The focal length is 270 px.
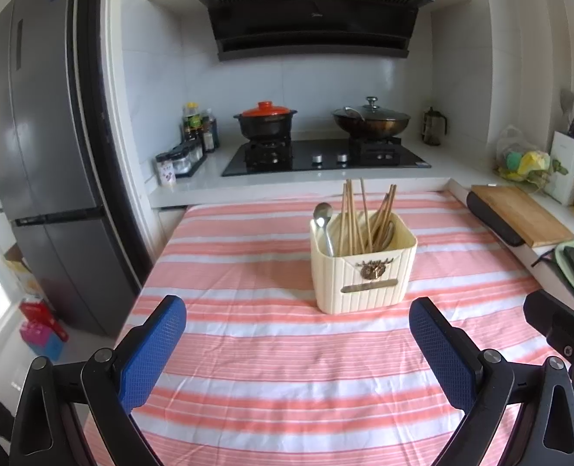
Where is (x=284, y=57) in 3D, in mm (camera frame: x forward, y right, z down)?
(1075, -20, -832)

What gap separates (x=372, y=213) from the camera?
1.580 feet

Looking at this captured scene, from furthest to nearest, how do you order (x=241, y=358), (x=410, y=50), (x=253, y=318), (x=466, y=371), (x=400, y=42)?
(x=410, y=50) > (x=400, y=42) > (x=253, y=318) > (x=241, y=358) > (x=466, y=371)

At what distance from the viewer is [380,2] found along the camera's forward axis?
0.735 meters

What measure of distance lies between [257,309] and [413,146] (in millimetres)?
1064

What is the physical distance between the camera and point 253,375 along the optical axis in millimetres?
351

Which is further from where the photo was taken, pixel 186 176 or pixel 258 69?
pixel 258 69

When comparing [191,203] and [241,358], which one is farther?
[191,203]

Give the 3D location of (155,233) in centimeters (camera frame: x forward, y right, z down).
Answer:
(86.0, -46.3, 0.3)

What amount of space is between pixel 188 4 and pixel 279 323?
1.243 meters

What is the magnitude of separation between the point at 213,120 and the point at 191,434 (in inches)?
48.72

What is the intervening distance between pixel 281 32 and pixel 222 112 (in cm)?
49.3

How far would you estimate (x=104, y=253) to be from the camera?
874 mm

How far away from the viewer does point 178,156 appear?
0.880 metres

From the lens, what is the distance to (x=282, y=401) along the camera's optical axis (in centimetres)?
31.3

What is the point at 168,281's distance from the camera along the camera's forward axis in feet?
1.736

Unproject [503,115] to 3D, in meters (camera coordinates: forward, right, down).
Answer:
(0.714, 0.851, -0.454)

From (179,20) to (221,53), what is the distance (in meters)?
0.319

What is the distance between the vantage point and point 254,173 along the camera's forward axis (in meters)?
0.881

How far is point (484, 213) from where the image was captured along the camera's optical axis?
597 millimetres

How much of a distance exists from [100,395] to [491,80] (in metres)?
1.188

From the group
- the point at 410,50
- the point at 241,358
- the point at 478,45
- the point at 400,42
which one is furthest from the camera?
the point at 410,50
